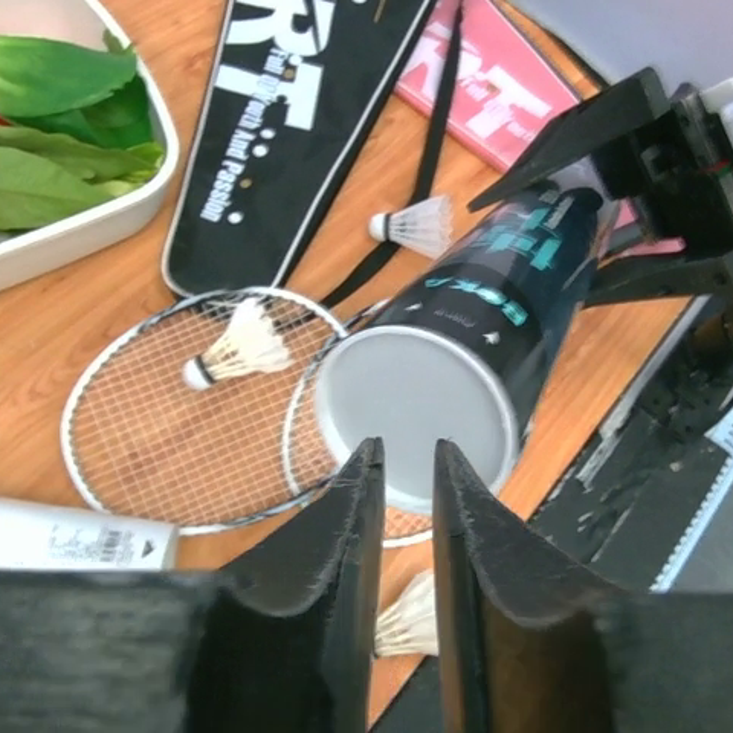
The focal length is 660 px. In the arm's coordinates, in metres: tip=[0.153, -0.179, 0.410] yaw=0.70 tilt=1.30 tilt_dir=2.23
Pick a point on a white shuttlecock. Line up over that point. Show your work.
White shuttlecock: at (251, 350)
Going straight down, the gripper lands at: (318, 597)
Offset right in the image ≈ -0.067 m
Offset up in the image ≈ 0.177 m
Image right, in the arm's axes = (cos(yaw), sin(yaw)) = (cos(0.70), sin(0.70)) = (0.765, 0.644)
Image up, in the arm's axes = (-sin(yaw), cos(yaw)) = (-0.644, 0.765)
Move = offset right · image right + offset up · image up = -0.067 · (0.765, 0.644) + 0.177 · (-0.644, 0.765) = (-0.165, 0.092) m
New position = tip + move = (0.153, -0.179) + (-0.165, 0.092) = (-0.012, -0.087) m
Length of the move = √((-0.165)² + 0.092²) = 0.189 m
Lined up already (within 0.02 m)? 0.189 ≥ 0.02, so no
